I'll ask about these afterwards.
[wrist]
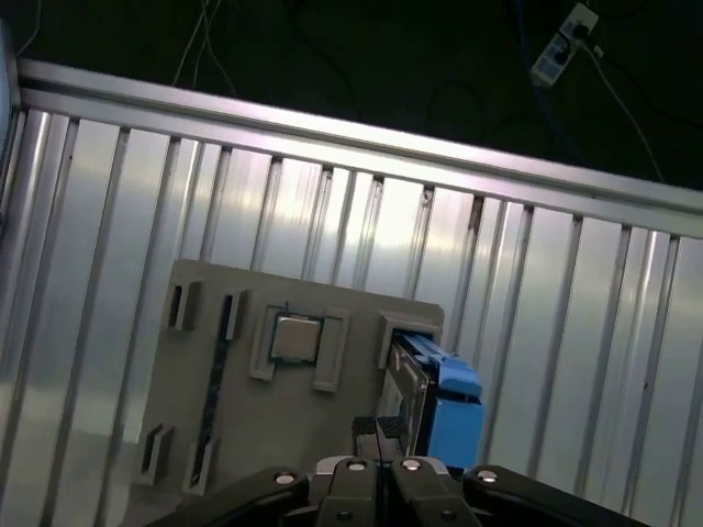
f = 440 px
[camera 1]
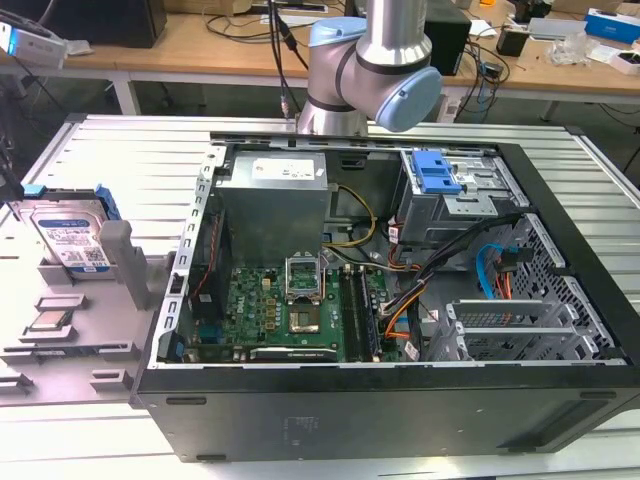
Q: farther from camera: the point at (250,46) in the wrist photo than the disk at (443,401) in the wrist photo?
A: Yes
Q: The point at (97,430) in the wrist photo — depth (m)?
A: 0.330 m
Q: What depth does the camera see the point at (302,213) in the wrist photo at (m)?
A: 0.337 m
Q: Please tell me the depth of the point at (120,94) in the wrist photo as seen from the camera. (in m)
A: 0.333 m
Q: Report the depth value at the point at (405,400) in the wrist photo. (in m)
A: 0.214 m
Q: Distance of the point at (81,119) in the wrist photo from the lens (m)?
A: 0.336 m
